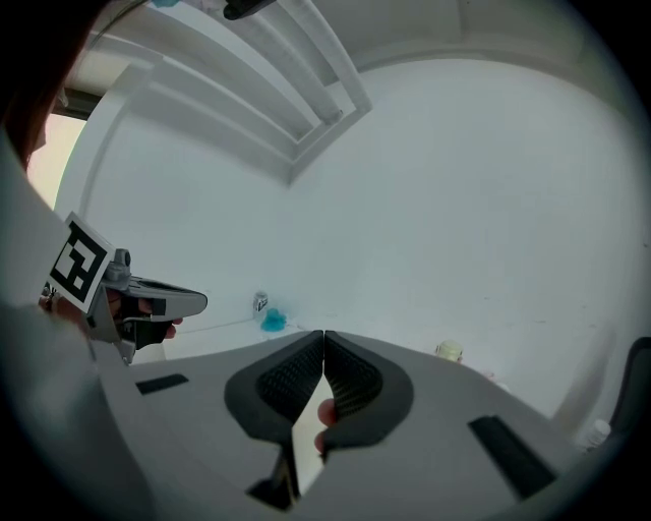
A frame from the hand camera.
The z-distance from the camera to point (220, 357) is 0.062 m.
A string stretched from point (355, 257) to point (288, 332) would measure 0.497 m.
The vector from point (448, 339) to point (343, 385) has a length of 0.594 m.
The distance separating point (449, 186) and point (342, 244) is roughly 0.504 m.
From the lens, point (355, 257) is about 0.653 m away.
